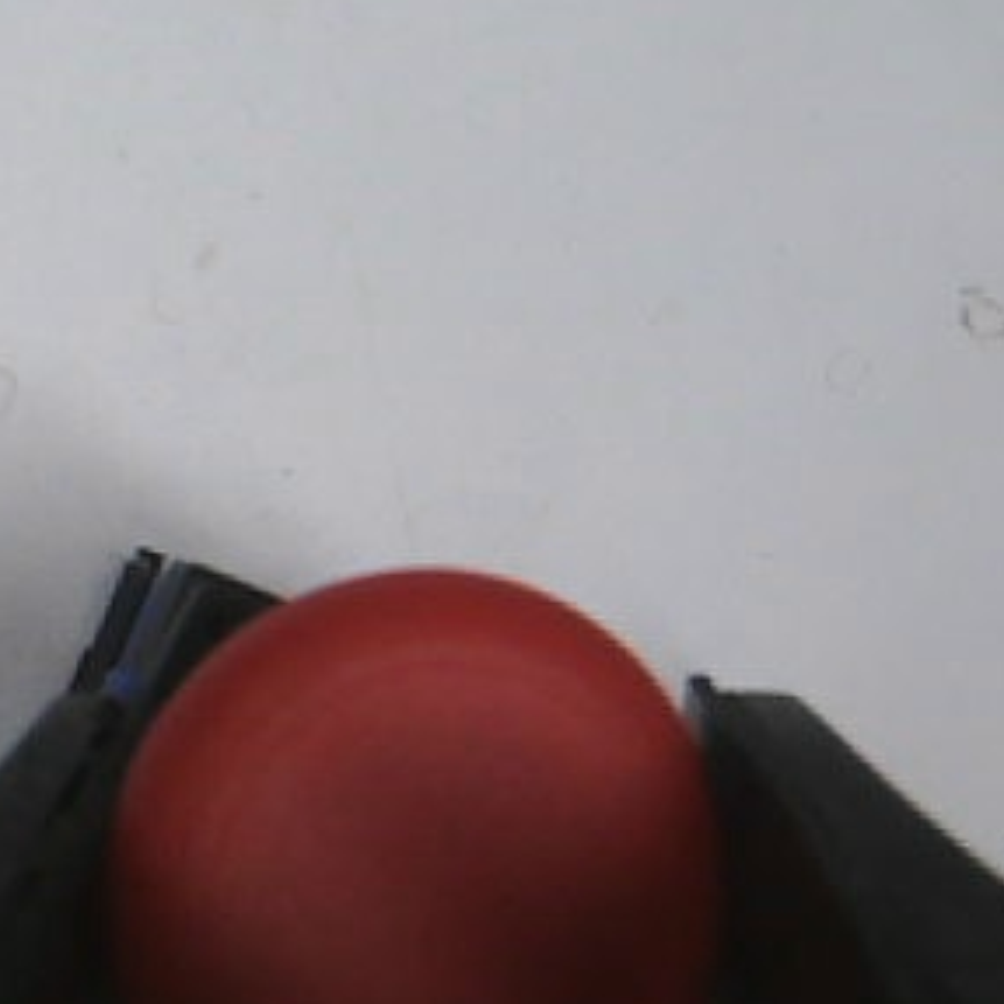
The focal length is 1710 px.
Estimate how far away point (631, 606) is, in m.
0.199
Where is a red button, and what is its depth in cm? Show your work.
Pixel: (414, 879)
Edges: (110, 900), (718, 900)
Size in the image = 718 − 110 = 608 px
Physical size ≈ 3.8 cm
Distance = focal length × physical size / size in the image = 1710 × 3.8 / 608 = 10.7 cm
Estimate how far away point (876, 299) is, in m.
0.216
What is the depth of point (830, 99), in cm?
21.3
